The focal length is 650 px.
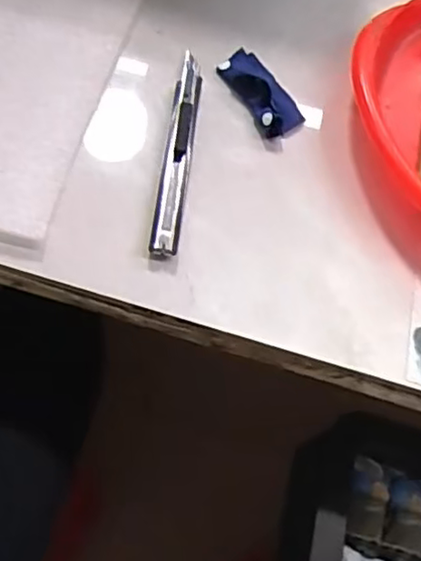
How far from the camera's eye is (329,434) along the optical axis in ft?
1.662

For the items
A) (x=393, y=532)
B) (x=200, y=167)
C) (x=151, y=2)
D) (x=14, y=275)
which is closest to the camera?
(x=14, y=275)

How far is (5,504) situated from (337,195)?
0.303 metres

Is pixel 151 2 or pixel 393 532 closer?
pixel 151 2

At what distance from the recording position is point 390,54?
0.408 metres

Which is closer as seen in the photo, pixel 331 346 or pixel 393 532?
pixel 331 346

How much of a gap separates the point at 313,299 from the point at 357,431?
18.5 centimetres

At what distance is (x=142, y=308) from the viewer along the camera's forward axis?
1.085 feet

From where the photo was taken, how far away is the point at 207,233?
35.6cm

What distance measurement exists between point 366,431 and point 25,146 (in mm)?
319

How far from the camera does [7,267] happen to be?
0.328 metres

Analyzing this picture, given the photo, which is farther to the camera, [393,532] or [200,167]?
[393,532]

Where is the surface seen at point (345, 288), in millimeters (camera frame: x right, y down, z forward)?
(71, 3, 358)

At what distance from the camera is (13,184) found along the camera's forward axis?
1.119 feet

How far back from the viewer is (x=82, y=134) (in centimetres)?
36.6

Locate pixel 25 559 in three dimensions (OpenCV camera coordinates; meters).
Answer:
(-0.122, 0.182, 0.432)

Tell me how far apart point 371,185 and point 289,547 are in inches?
11.63

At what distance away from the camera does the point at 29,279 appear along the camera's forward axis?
0.332 m

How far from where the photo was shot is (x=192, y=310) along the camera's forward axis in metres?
0.332

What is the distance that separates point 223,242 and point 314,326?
0.212 feet

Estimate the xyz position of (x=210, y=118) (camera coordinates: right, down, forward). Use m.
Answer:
(0.000, -0.099, 0.386)

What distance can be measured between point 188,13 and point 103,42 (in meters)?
0.066

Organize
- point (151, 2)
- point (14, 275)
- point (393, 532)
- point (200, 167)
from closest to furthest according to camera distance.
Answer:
point (14, 275), point (200, 167), point (151, 2), point (393, 532)
